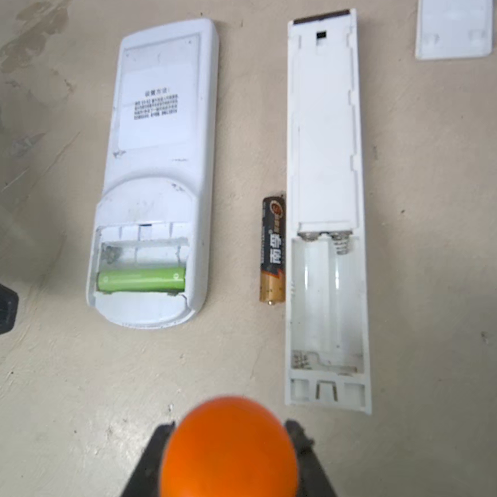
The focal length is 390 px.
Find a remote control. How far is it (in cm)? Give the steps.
Position in the image: (159, 130)
Edges: (142, 329), (173, 23)
Size in the image = √((173 - 142)² + (329 - 23)²) = 308 px
True size ≈ 14.6 cm
Distance = focal length · true size / size in the image = 390 · 14.6 / 308 = 18.5 cm
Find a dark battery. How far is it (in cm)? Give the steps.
Position in the image: (272, 251)
Edges: (272, 196), (272, 304)
Size in the image = 304 - 196 = 108 px
True size ≈ 4.4 cm
Distance = focal length · true size / size in the image = 390 · 4.4 / 108 = 15.9 cm
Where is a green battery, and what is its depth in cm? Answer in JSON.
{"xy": [140, 278], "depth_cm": 17.5}
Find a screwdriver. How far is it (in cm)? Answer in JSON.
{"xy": [228, 486], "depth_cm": 5.9}
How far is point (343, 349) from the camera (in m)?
0.137
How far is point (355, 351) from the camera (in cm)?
13.5
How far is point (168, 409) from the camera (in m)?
0.172
